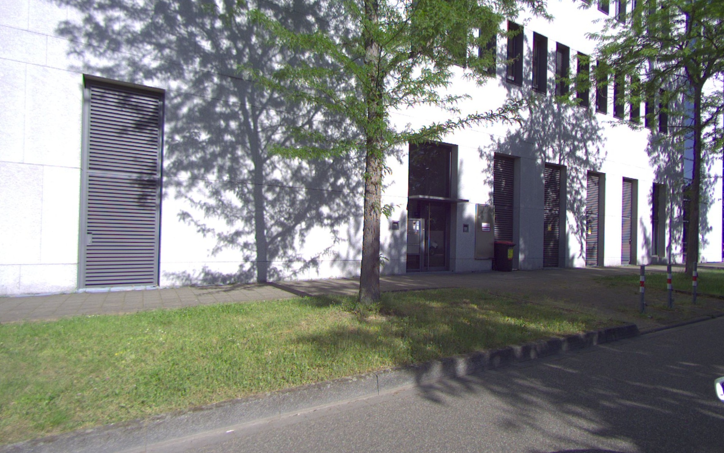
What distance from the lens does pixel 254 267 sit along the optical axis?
970cm

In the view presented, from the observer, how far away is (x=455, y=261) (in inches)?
518

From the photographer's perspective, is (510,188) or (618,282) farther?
(510,188)

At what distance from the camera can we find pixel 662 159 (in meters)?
20.8

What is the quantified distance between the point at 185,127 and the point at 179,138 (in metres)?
0.31

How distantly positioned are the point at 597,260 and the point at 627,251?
2968 millimetres

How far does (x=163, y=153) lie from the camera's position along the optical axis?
8.64m

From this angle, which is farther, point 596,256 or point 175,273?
point 596,256

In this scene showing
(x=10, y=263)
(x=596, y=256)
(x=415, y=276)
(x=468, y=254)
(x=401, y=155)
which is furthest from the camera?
(x=596, y=256)

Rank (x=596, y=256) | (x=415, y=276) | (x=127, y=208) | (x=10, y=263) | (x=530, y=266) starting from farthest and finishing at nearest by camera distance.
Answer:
1. (x=596, y=256)
2. (x=530, y=266)
3. (x=415, y=276)
4. (x=127, y=208)
5. (x=10, y=263)

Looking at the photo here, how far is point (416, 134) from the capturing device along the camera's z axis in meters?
5.66

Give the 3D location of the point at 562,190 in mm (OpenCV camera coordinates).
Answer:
(8642, -1510, 16303)

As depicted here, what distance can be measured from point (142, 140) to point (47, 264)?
3.09 metres

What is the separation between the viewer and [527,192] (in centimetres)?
1505

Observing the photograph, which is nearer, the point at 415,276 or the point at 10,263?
the point at 10,263

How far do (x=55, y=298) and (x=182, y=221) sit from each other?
9.11 feet

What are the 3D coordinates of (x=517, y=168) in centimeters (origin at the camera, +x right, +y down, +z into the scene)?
(606, -218, 1479)

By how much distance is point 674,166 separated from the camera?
21479 millimetres

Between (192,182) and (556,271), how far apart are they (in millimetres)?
11803

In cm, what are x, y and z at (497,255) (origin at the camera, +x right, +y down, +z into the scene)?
(497, 102, 1384)

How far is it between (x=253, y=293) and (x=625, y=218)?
19603 millimetres

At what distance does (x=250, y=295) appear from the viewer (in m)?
7.41

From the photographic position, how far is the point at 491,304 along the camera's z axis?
7.28m
